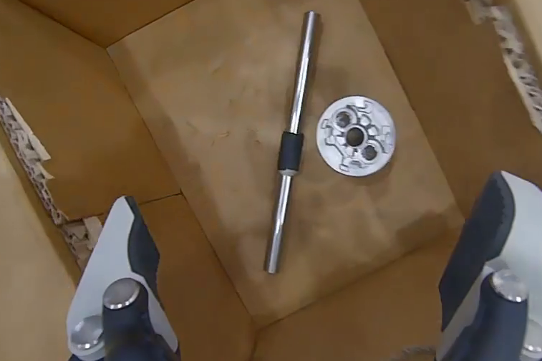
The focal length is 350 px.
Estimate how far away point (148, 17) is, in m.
0.288
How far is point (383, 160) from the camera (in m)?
0.278
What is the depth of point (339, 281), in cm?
31.5
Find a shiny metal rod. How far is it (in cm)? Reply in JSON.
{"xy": [290, 165], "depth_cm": 29.5}
